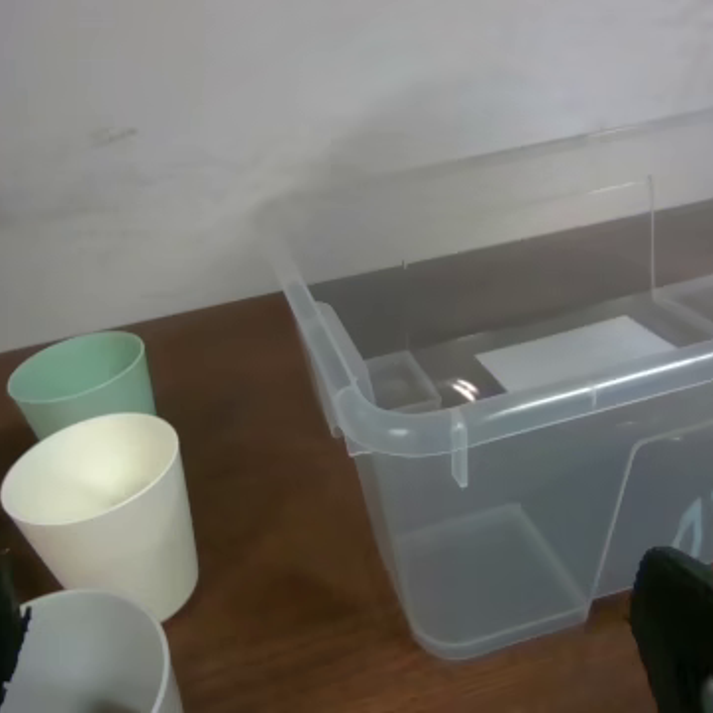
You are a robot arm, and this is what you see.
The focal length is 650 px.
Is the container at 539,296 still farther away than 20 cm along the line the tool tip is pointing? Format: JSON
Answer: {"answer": true}
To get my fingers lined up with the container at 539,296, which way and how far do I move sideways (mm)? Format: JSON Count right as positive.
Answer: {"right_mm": 155}
